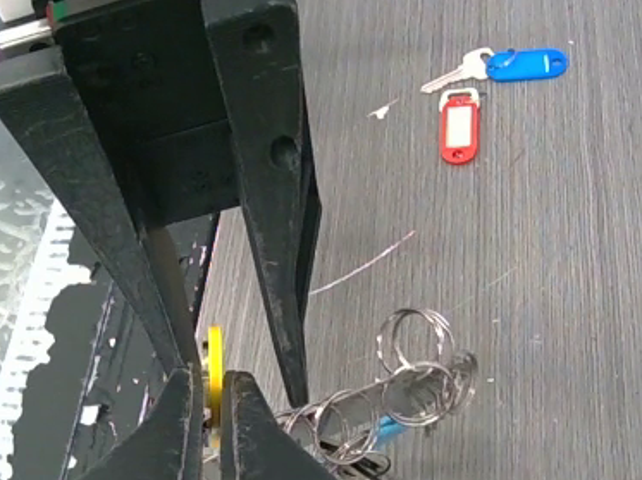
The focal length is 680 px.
> Is the distance from the camera to the spot at <501, 35> greater than the distance to the spot at <238, 147>?
A. No
B. Yes
B.
> Work out how far the spot at <16, 444> is from the camera's viewpoint.
A. 387mm
B. 232mm
A.
> Which one is less deep in the scene, the spot at <558, 95> or the spot at <580, 367>?
A. the spot at <558, 95>
B. the spot at <580, 367>
B.
> What's the camera depth reading for the spot at <475, 348>?
A. 381mm
B. 241mm
A.
> Could you work out the distance between the spot at <475, 348> and the spot at <16, 444>?
A. 890mm
B. 499mm
C. 279mm
D. 156mm
C.
> What's the camera depth reading for the spot at <319, 260>?
A. 206mm
B. 424mm
C. 100mm
B.
> Please determine how far apart the spot at <238, 147> and the spot at <501, 35> are.
A. 756mm
B. 1595mm
C. 358mm
D. 3366mm
C.
> How distant is the spot at <580, 367> from the spot at <558, 95>?
A. 286mm
B. 180mm
B.
